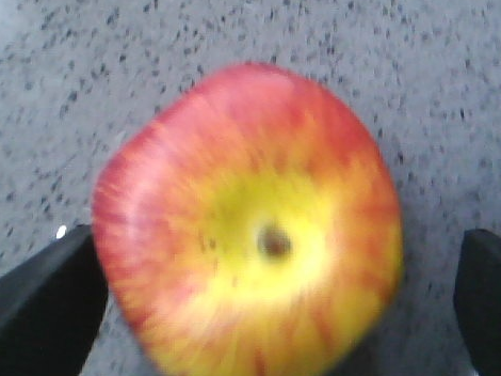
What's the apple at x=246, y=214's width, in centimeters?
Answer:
roughly 6.9 cm
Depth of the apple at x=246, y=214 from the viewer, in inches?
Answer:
roughly 4.5 in
